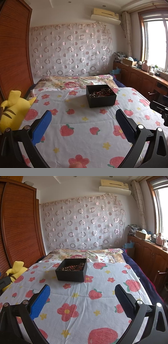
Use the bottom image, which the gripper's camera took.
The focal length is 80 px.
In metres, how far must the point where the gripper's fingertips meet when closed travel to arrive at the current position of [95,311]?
0.143

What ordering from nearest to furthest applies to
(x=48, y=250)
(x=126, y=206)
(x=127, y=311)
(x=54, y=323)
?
(x=127, y=311)
(x=54, y=323)
(x=126, y=206)
(x=48, y=250)

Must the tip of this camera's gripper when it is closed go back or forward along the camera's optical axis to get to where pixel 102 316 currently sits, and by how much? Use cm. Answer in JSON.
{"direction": "forward", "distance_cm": 5.9}

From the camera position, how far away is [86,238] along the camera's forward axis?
6.991 feet

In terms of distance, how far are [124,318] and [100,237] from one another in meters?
2.108

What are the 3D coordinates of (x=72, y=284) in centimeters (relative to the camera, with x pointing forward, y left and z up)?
(33.1, 5.0, -10.4)

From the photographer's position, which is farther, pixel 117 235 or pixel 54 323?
pixel 117 235

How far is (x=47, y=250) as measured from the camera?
7.673ft

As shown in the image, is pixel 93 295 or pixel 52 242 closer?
pixel 93 295

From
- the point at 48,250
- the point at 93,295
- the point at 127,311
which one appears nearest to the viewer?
the point at 127,311

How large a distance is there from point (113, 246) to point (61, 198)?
203.7 centimetres

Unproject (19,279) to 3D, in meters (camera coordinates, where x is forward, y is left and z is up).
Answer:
(0.356, 0.390, -0.117)

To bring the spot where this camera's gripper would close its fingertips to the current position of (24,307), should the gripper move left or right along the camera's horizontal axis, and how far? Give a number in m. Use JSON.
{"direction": "left", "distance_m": 0.058}

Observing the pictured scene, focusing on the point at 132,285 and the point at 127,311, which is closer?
the point at 127,311

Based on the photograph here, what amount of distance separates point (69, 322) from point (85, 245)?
6.979 feet

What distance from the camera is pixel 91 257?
123.7 centimetres

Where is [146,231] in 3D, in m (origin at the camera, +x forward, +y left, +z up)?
(1.450, -1.580, 0.744)

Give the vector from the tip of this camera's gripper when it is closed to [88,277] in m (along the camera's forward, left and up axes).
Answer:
(0.237, -0.024, -0.041)

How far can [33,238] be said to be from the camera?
1101 mm

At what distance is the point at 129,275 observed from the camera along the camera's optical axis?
34.4cm

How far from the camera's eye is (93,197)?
162.2 cm

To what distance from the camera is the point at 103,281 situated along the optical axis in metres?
0.333

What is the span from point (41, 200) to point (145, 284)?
9.897ft

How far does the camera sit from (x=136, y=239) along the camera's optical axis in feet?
5.017

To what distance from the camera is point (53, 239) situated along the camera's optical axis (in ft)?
7.191

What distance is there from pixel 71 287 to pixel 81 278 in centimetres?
5.7

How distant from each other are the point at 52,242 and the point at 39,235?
987 millimetres
